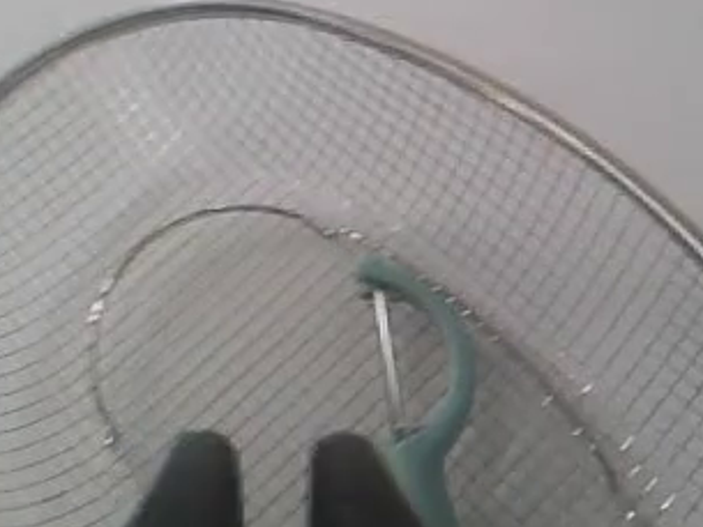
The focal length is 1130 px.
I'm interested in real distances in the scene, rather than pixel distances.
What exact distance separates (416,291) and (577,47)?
118mm

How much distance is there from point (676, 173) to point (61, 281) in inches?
8.61

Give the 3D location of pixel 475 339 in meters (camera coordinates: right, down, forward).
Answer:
(0.040, 0.025, 0.376)

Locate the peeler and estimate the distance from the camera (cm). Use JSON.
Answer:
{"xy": [413, 373], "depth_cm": 37.4}

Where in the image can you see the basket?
[220, 8]

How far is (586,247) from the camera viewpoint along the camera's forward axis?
15.28 inches

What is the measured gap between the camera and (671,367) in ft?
1.207

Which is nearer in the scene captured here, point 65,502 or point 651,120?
point 65,502

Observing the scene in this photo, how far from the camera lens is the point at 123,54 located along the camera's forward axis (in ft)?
1.424

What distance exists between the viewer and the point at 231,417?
1.226 ft

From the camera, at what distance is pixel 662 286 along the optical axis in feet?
1.251

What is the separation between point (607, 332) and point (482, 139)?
83 mm

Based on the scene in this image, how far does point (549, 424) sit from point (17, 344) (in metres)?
0.182

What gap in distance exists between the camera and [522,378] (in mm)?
370

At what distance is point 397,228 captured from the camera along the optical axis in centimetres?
39.3

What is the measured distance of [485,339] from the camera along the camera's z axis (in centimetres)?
37.6

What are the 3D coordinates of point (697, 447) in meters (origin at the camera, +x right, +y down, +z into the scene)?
(0.104, 0.056, 0.359)

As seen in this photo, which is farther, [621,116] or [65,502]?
[621,116]
